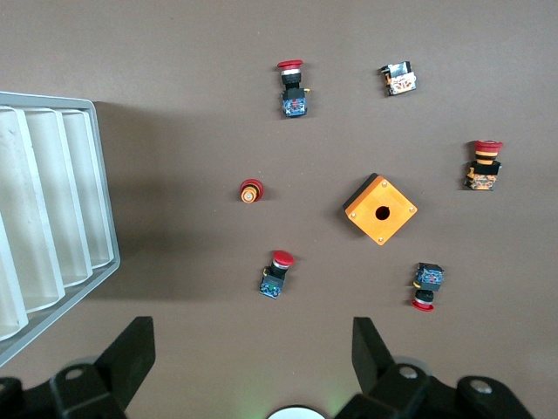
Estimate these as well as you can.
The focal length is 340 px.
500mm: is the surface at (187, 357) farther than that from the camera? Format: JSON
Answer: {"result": true}
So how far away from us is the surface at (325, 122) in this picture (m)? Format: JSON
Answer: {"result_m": 0.528}
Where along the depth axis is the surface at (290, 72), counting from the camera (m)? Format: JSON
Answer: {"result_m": 0.487}
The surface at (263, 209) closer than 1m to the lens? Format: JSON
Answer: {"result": true}
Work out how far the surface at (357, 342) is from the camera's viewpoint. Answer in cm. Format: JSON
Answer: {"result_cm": 14.1}
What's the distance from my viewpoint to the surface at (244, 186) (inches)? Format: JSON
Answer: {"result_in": 21.7}
